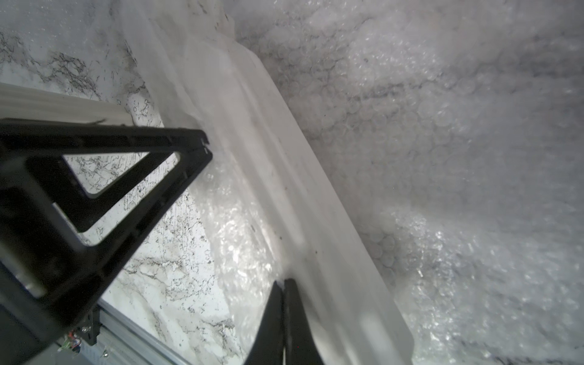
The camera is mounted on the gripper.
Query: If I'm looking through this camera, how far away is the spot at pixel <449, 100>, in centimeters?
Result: approximately 13.2 centimeters
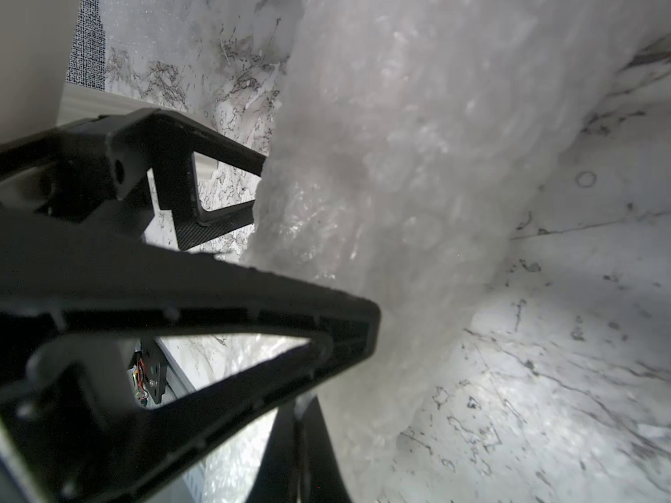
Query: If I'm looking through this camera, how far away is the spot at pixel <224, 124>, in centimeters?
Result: approximately 26.6 centimeters
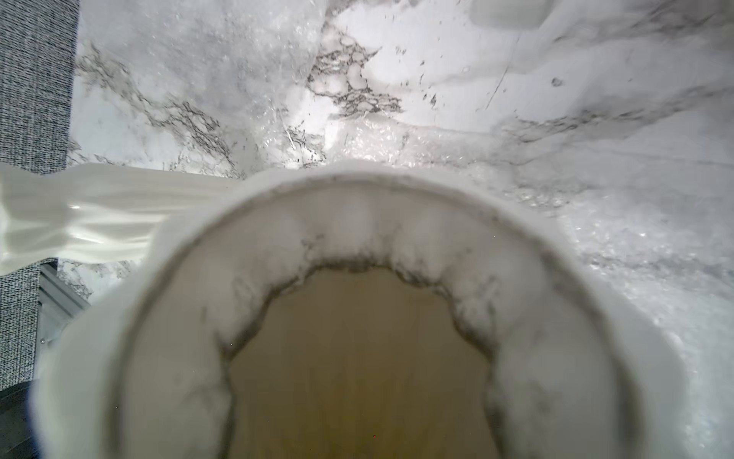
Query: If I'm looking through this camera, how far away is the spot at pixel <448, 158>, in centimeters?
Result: approximately 21.9 centimeters
